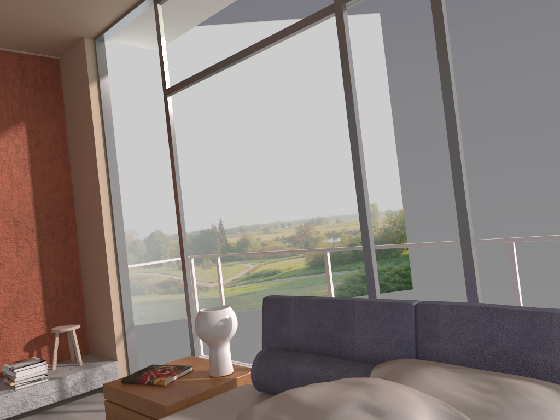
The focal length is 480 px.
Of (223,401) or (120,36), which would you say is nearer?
(223,401)

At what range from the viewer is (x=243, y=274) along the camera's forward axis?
2119 cm

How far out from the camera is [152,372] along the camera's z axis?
2.60 meters

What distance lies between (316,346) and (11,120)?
3.70 m

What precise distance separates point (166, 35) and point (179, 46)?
1801 centimetres

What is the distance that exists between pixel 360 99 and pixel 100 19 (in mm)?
18977

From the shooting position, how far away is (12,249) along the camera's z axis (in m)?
4.27

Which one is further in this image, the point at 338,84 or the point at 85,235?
the point at 338,84

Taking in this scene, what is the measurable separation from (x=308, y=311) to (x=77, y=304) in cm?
322

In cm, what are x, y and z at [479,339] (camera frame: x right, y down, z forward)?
(67, 43, 162)

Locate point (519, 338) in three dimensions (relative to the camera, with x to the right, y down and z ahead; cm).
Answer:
(76, 40, 153)

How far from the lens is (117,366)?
424 centimetres

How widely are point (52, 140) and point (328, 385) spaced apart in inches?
157

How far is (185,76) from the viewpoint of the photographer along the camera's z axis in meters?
21.3

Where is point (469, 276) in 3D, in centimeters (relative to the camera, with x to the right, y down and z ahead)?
(83, 29, 211)

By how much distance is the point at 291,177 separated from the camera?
21555 mm

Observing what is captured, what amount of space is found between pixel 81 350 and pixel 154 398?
272 cm

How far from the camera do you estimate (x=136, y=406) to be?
233 centimetres

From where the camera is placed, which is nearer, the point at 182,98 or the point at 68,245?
the point at 68,245

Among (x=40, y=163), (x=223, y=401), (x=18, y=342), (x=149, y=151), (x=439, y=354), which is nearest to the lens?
(x=439, y=354)

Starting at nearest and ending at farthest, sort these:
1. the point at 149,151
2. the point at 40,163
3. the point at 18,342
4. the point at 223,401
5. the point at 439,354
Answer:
the point at 439,354, the point at 223,401, the point at 18,342, the point at 40,163, the point at 149,151

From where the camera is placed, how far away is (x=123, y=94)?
68.9 feet

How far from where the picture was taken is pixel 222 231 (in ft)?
69.5
